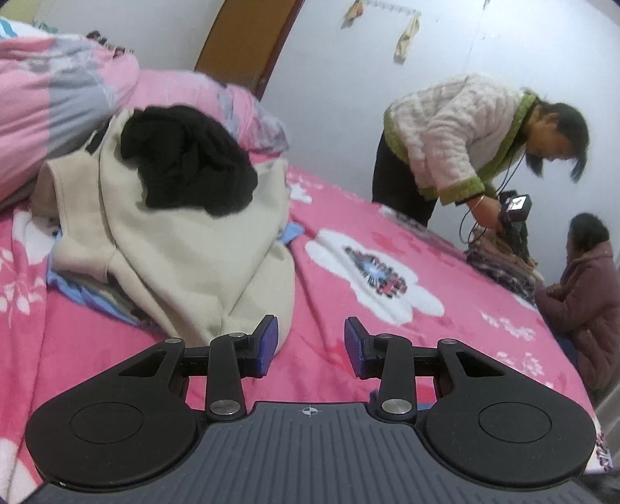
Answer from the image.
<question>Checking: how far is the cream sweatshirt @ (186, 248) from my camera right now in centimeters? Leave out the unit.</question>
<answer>23.9</answer>
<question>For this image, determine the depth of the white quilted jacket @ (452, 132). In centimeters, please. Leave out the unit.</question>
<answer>70.2</answer>
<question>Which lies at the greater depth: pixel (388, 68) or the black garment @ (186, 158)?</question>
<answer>pixel (388, 68)</answer>
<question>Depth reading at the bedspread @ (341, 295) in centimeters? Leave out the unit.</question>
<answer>35.3</answer>
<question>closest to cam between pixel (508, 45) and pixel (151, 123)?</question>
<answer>pixel (151, 123)</answer>
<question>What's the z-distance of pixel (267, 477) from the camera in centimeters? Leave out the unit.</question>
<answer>4.2</answer>
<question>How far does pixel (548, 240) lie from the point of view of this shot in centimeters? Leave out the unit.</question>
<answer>126.6</answer>
